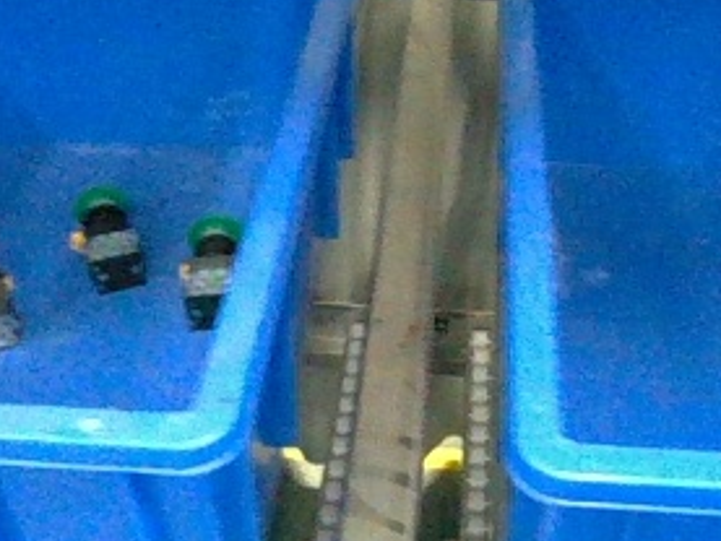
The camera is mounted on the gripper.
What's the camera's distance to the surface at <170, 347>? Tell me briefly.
About 64.7 cm from the camera.

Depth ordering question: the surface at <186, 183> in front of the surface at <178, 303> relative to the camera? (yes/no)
No

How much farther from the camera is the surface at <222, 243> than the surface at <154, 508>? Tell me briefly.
It's 29.5 cm deeper.

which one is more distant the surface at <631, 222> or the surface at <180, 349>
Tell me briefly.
Looks like the surface at <631, 222>.

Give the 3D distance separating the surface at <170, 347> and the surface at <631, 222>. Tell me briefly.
approx 34.6 cm

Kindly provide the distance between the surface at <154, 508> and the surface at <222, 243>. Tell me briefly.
Roughly 31.5 cm in a straight line.

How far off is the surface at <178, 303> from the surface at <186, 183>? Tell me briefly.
That's roughly 15.5 cm.

